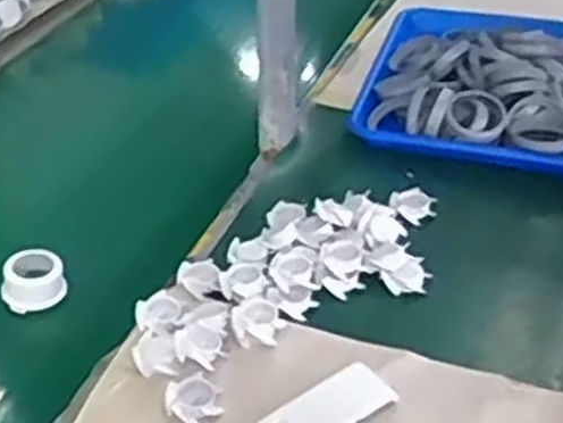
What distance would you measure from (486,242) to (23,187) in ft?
2.09

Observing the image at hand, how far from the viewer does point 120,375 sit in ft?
2.20

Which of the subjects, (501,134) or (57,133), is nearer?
(501,134)

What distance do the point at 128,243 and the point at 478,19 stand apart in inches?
21.87

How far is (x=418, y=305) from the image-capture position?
746mm

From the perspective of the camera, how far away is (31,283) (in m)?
0.74

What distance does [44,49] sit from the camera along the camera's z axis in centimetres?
123.8

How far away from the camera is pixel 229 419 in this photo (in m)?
0.64

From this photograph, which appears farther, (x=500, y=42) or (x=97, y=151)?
(x=97, y=151)

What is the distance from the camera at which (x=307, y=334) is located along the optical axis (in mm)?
714

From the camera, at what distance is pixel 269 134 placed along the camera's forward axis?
36.21 inches

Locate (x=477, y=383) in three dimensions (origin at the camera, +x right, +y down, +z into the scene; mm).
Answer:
(137, 121, 676)

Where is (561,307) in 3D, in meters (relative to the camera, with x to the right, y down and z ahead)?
(0.214, 0.073, 0.740)

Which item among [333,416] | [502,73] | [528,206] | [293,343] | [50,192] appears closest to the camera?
[333,416]

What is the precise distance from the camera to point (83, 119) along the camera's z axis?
128.1 cm

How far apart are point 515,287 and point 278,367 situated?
0.21m

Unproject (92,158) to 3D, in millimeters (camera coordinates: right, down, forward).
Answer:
(-269, -75, 1283)

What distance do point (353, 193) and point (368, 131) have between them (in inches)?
4.74

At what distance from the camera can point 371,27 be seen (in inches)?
46.54

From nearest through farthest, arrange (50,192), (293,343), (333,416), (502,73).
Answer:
(333,416)
(293,343)
(502,73)
(50,192)

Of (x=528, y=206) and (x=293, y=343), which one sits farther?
(x=528, y=206)

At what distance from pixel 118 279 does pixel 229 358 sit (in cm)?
59.0

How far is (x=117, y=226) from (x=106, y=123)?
152 mm
